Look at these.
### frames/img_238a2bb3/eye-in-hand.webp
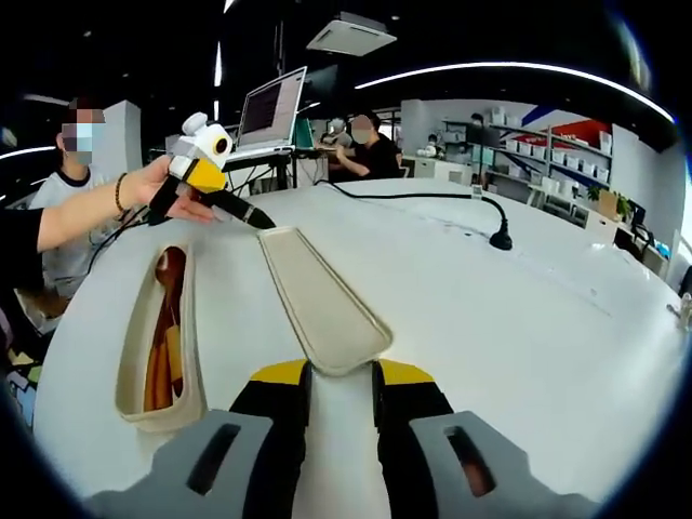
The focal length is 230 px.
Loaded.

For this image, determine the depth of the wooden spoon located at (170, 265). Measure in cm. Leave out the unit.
17.7
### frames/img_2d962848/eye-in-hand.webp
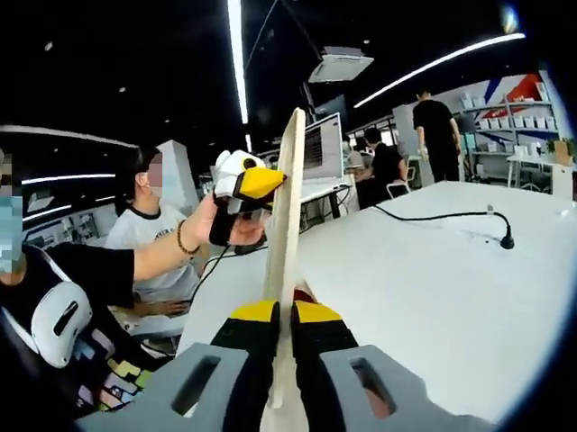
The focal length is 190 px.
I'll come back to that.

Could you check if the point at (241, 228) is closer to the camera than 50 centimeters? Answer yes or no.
yes
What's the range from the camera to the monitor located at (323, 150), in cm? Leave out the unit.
65.2
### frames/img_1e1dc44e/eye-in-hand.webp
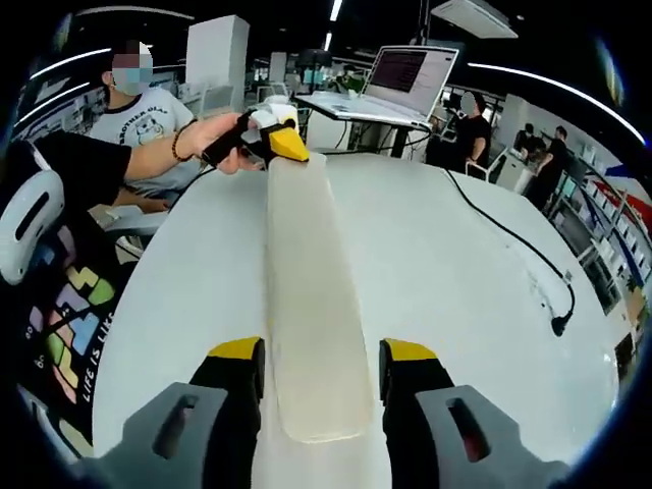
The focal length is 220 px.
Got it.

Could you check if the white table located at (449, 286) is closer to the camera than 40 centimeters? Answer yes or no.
yes
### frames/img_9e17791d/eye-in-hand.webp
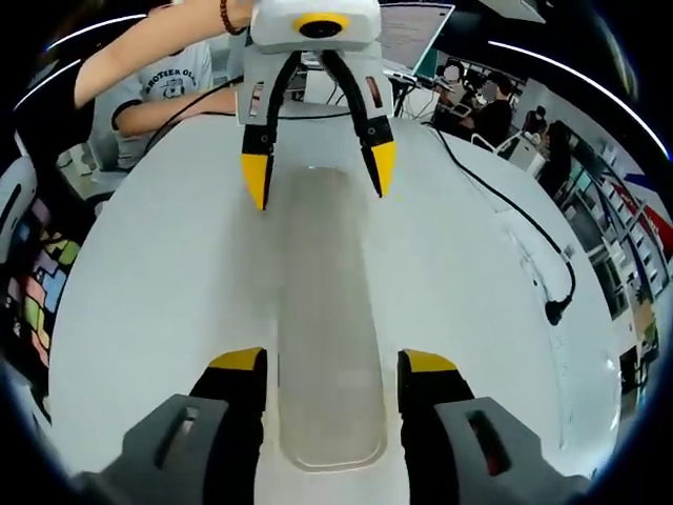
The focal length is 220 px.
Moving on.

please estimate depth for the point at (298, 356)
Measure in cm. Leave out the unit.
12.7
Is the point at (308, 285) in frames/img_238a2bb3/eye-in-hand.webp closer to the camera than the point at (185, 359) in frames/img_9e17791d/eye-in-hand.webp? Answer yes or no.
no
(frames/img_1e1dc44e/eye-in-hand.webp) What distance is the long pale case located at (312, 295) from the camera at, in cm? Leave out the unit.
11.3
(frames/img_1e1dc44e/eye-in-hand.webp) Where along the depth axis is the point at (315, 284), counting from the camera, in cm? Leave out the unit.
11.6
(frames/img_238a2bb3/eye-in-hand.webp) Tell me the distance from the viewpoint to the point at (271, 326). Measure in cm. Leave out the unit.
15.2
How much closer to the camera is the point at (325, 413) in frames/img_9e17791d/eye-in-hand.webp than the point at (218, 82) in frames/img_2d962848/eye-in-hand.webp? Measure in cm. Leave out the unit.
233.8
